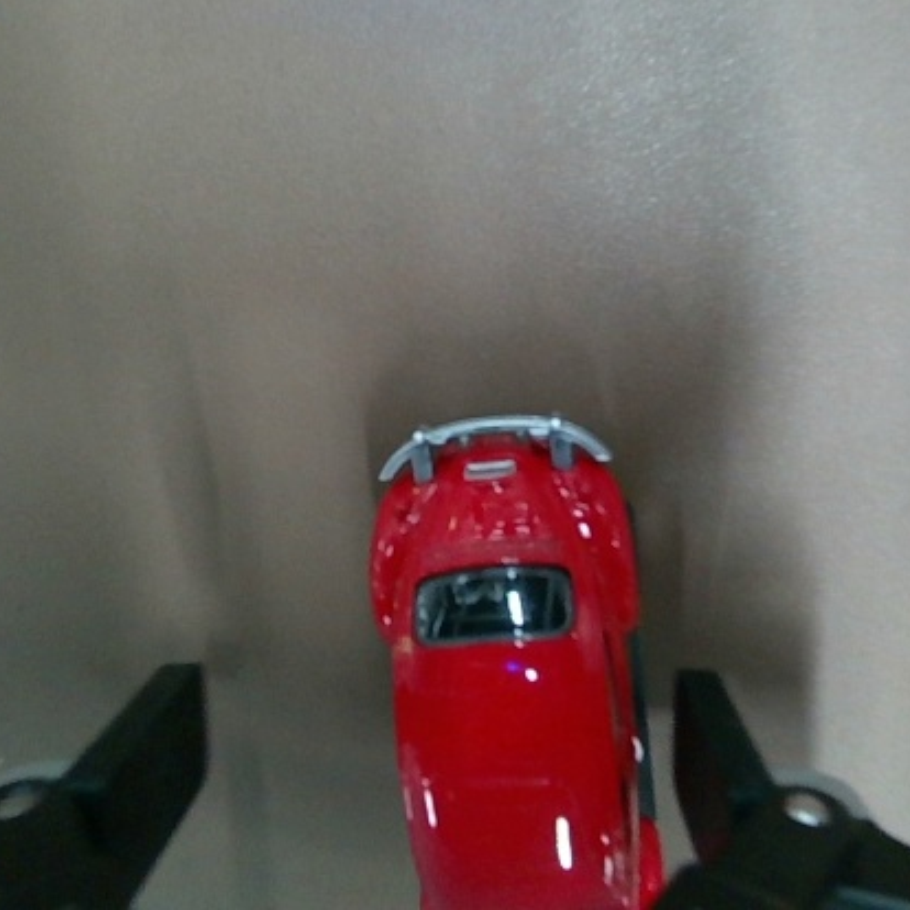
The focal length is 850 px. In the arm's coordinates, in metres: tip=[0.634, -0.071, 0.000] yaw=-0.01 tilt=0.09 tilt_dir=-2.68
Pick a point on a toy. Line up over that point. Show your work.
Toy: at (511, 735)
Going straight down, the gripper lands at: (448, 695)
Gap right in the image ≈ 0.015 m
Gap up in the image ≈ 0.017 m, ignoring height (the point only appears below the landing spot because of the viewpoint)
Image right, in the arm's axes = (cos(yaw), sin(yaw)) = (cos(-0.01), sin(-0.01)) = (1.000, -0.010)
Image up, in the arm's axes = (-sin(yaw), cos(yaw)) = (0.010, 1.000)
Move = gap right · image right + gap up · image up = 0.015 · (1.000, -0.010) + 0.017 · (0.010, 1.000) = (0.015, 0.017) m
Target = tip + move = (0.634, -0.071) + (0.015, 0.017) = (0.649, -0.054) m
Length of the move = √(0.015² + 0.017²) = 0.023 m
Lined up before moving (within 0.02 m)? 0.023 ≥ 0.02, so no
